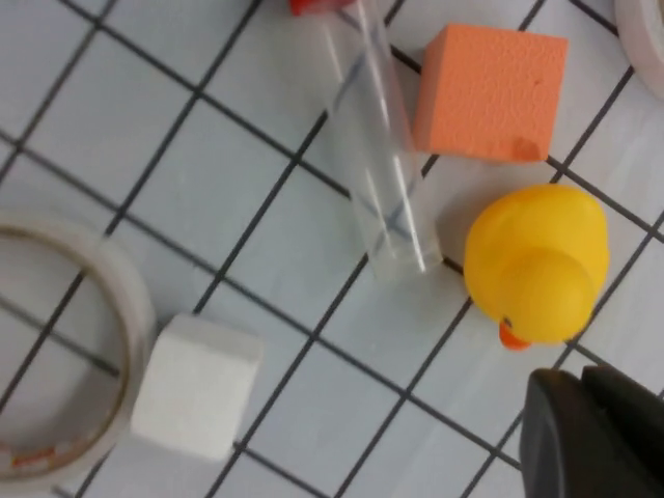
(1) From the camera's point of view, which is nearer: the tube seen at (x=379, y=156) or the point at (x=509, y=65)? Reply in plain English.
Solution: That's the point at (x=509, y=65).
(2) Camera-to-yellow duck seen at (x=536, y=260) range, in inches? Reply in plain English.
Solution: Roughly 7.1 in from the viewpoint.
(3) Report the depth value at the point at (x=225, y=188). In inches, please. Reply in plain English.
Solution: Its depth is about 8.7 in.
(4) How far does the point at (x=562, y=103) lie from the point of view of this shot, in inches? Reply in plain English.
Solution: It's 8.7 in away.
